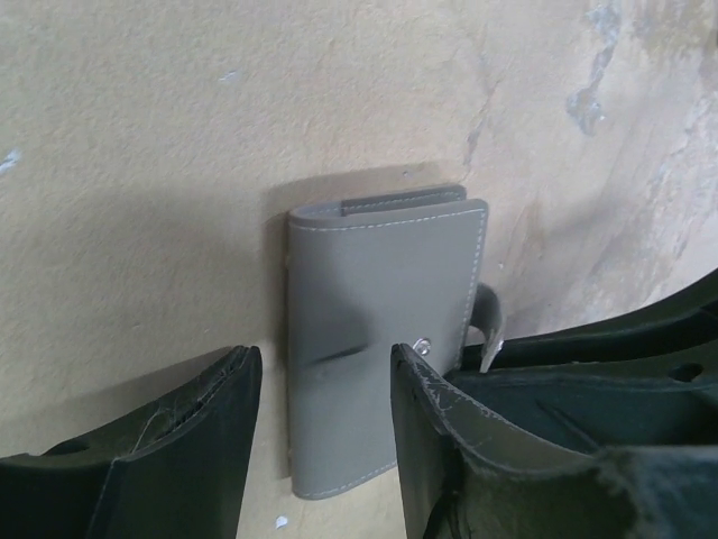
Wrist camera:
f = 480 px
Give me the longest visible dimension of the card holder at 385,252. A rough figure will do. Reply in plain English.
Answer:
11 centimeters.
